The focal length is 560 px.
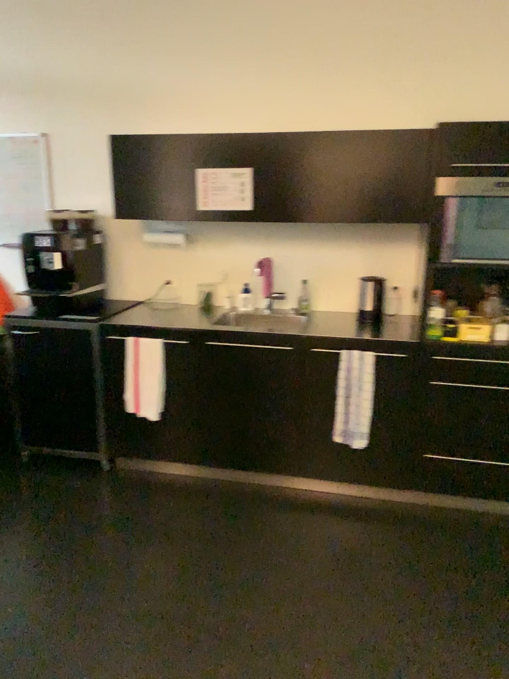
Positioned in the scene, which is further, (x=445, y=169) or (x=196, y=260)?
(x=196, y=260)

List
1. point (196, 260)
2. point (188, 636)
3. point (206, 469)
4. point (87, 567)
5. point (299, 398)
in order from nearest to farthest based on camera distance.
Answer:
point (188, 636) < point (87, 567) < point (299, 398) < point (206, 469) < point (196, 260)

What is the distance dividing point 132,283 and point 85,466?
116 cm

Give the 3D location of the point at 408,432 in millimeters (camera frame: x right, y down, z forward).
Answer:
(778, 504, 2824)

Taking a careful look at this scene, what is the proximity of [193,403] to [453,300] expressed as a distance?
1.51m

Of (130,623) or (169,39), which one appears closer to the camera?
(130,623)

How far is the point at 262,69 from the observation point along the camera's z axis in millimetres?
3115

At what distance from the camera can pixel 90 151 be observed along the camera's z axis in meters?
3.43

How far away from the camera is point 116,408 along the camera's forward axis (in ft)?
10.3

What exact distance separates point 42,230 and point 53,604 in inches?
89.4

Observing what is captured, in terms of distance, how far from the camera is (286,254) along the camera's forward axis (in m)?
3.35

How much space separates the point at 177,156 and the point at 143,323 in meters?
0.93

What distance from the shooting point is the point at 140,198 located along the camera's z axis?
3.07 m

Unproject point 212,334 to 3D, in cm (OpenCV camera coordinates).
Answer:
(-22, 1, 293)

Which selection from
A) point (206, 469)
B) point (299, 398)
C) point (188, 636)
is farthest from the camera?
point (206, 469)

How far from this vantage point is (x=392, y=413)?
2.82 meters

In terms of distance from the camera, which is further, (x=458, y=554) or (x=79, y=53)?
(x=79, y=53)

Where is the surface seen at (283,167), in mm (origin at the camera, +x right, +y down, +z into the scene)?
(155, -847, 2887)

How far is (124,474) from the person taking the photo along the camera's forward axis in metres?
3.20

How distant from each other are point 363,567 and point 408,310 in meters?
1.46

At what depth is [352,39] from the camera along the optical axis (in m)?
2.99

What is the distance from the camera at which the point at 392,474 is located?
2.90 m

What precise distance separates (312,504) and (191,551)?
0.75 meters
